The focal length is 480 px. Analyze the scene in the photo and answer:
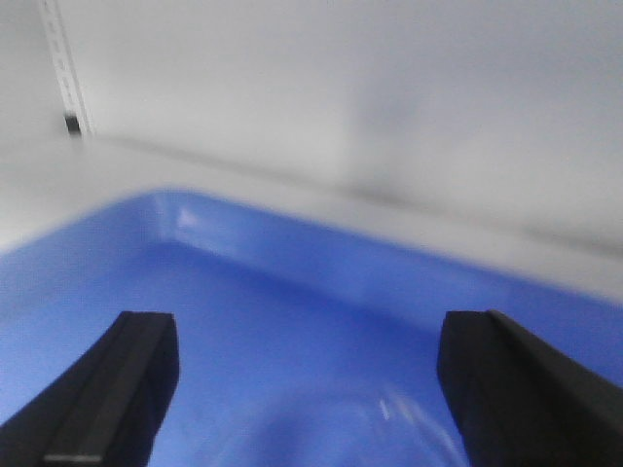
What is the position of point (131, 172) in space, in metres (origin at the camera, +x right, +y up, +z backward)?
(-0.184, 0.046, -0.497)

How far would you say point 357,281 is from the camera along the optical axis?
28.2 centimetres

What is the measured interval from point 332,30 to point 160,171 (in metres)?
0.235

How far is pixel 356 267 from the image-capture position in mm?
283

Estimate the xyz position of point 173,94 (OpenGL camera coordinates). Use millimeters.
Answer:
(-138, 124, -487)

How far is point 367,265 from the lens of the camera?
0.280 meters

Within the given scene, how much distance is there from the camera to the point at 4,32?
1.687 feet

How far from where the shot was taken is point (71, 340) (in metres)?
0.259

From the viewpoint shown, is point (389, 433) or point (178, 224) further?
point (178, 224)

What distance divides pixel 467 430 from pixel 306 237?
0.217 m

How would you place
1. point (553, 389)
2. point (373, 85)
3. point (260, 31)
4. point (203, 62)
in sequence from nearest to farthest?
1. point (553, 389)
2. point (373, 85)
3. point (260, 31)
4. point (203, 62)

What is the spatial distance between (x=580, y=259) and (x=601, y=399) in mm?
295

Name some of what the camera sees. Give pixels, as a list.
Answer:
- beaker (389,429)

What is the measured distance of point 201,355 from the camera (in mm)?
247

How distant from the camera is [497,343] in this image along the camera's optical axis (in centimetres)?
9.2

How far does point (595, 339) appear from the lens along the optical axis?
0.736ft

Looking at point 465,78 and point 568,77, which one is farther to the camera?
point 465,78

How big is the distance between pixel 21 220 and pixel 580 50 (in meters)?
0.428
